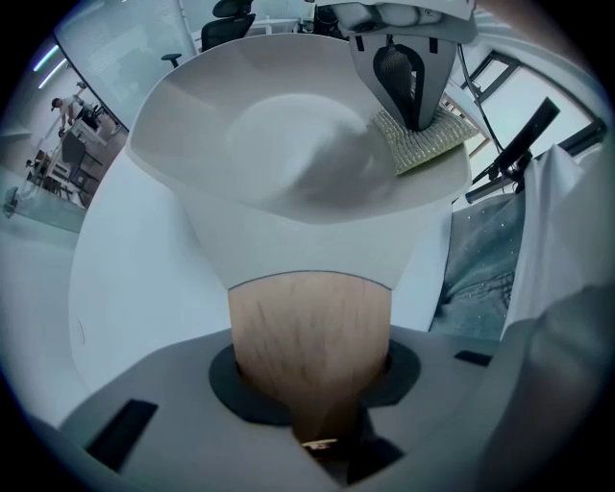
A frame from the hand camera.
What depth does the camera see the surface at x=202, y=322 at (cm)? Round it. 12
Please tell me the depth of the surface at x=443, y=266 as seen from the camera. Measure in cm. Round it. 16
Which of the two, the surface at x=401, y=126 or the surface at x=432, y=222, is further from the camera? surface at x=432, y=222
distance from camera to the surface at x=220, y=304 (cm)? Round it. 12
